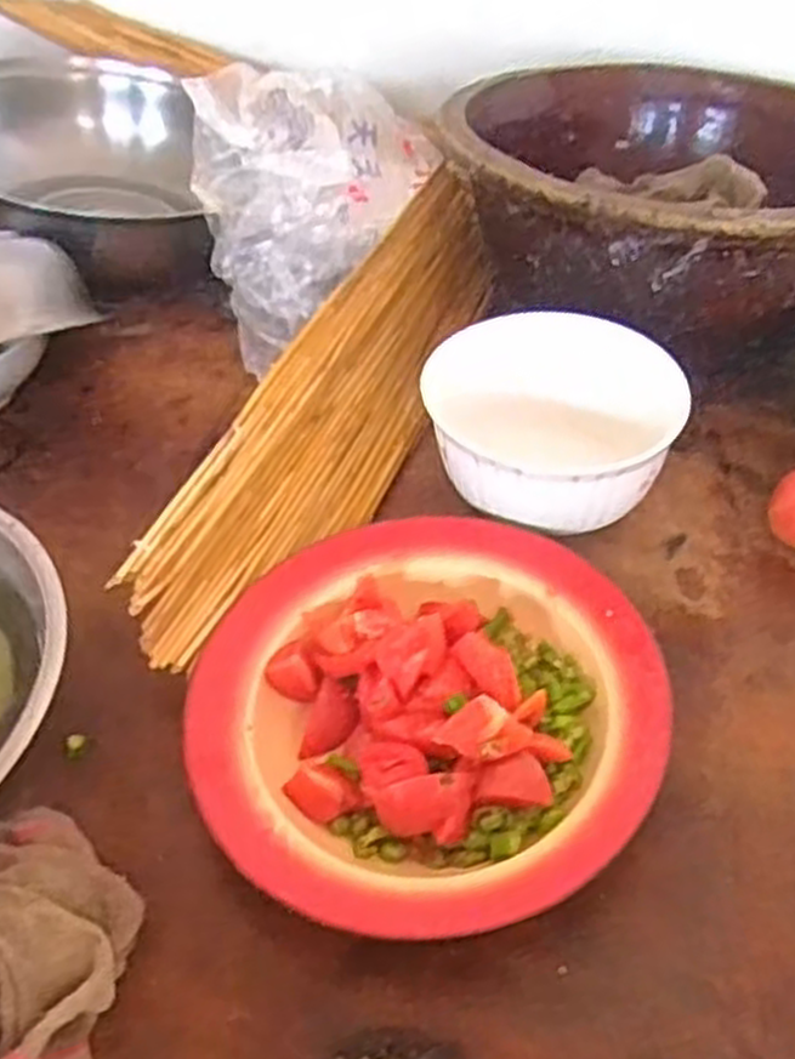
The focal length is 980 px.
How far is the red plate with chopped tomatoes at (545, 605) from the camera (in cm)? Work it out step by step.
Edges: (182, 720), (674, 720)
True size: about 24.8 cm
Size in the image = 674 - 182 = 492 px
Distance from the camera = focal length * true size / size in the image = 980 * 24.8 / 492 = 49.4 cm
